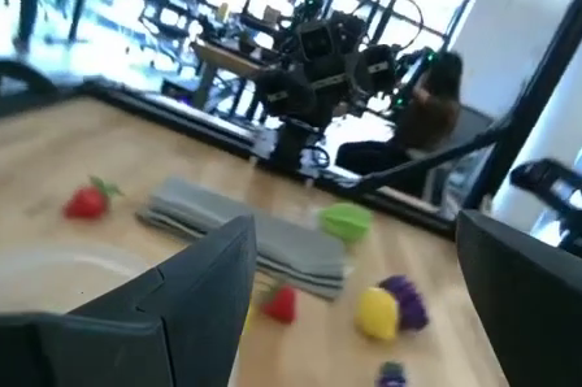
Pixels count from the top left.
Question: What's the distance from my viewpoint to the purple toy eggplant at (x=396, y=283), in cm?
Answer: Its depth is about 46.3 centimeters.

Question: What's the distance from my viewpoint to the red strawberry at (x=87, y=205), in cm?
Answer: Its depth is about 40.4 centimeters.

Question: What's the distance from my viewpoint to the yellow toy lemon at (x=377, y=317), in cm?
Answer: Its depth is about 41.5 centimeters.

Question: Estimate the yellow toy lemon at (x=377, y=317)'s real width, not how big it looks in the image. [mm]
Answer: About 40 millimeters, judging by the image.

